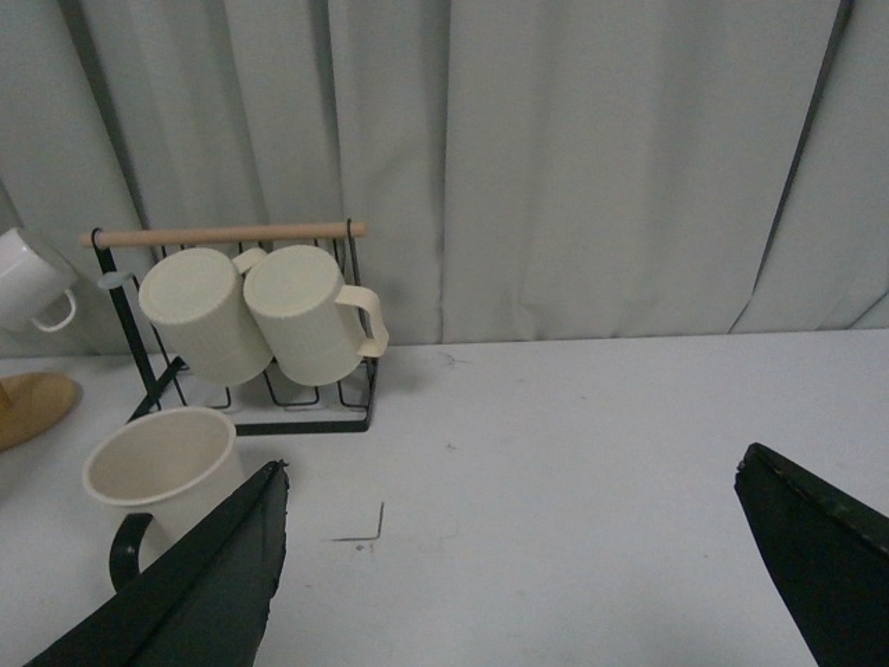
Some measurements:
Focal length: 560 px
end effector to the small white mug at [171, 464] axial - 0.229 meters.
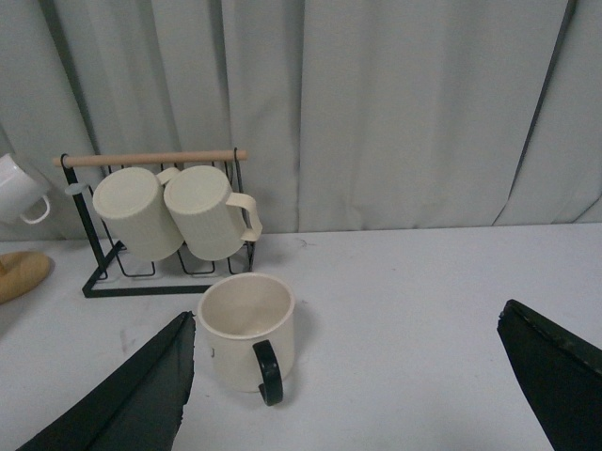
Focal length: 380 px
end effector to the cup at [245, 312] axial - 0.245 meters.
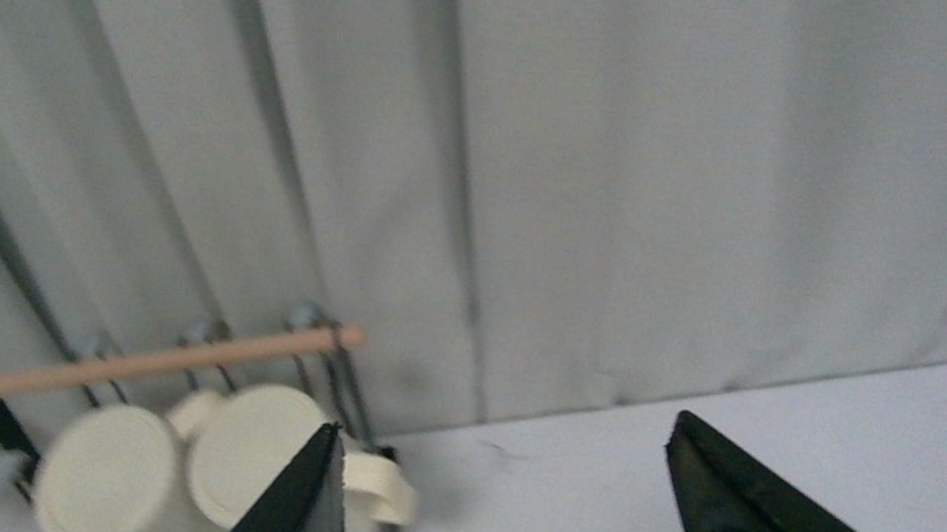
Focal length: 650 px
end effector to the cup at [112, 496] axial - 0.145 meters.
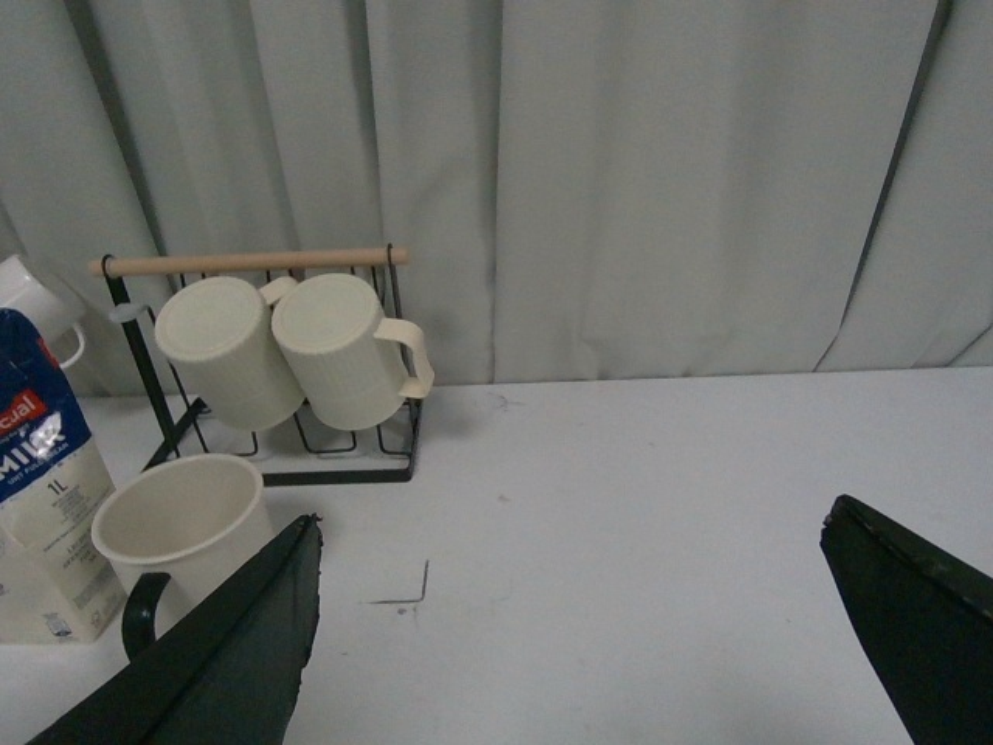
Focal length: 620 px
end effector to the cup at [339, 342] axial - 0.287 meters.
